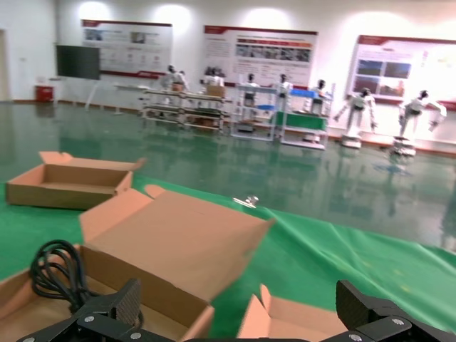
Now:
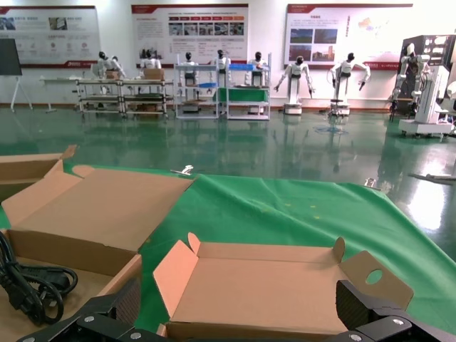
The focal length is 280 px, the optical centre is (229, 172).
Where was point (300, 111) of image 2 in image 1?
[359, 145]
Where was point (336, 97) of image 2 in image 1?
[401, 135]
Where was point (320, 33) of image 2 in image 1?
[391, 67]
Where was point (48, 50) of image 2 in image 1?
[125, 60]
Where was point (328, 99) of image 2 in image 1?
[390, 135]
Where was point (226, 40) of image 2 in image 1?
[290, 66]
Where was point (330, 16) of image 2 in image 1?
[405, 50]
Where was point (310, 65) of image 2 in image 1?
[376, 99]
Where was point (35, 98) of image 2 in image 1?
[107, 101]
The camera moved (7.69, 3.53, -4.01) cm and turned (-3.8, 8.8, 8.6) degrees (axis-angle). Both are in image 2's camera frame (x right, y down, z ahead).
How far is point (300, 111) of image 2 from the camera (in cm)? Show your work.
Same point in image 1: (359, 145)
Lens distortion: small
Corrected for the turn = (359, 145) rotated by (3.8, -8.8, -8.6) degrees = (305, 113)
Disparity in x = 305 - 300 = 5 px, too small to triangulate
Estimated depth ≈ 522.5 cm
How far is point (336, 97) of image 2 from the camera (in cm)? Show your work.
Same point in image 1: (401, 135)
Lens distortion: small
Corrected for the turn = (401, 135) rotated by (3.8, -8.8, -8.6) degrees = (340, 99)
Disparity in x = 340 - 336 = 4 px, too small to triangulate
Estimated depth ≈ 486.0 cm
